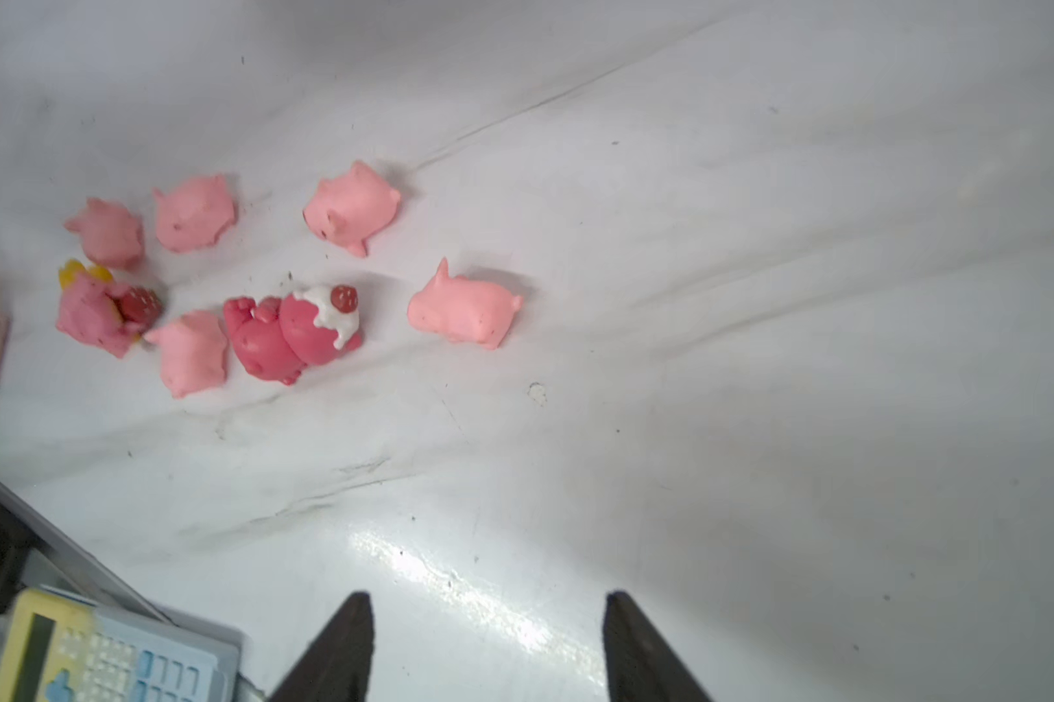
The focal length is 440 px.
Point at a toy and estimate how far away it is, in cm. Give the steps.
Pixel: (464, 309)
Opposite edges: (423, 289), (506, 331)
Size in the image = √((506 − 423)² + (331 − 289)²) = 93 px
Real size ≈ 3.9 cm
Depth = focal length × real size / size in the image = 440 × 3.9 / 93 = 18.5 cm
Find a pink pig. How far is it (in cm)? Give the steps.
Pixel: (351, 209)
Opposite edges: (327, 240), (376, 172)
Size in the image = √((376 − 327)² + (240 − 172)²) = 84 px
Real size ≈ 3.9 cm
Depth = focal length × real size / size in the image = 440 × 3.9 / 84 = 20.4 cm
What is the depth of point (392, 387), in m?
0.22
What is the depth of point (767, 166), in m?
0.18
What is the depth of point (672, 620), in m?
0.16
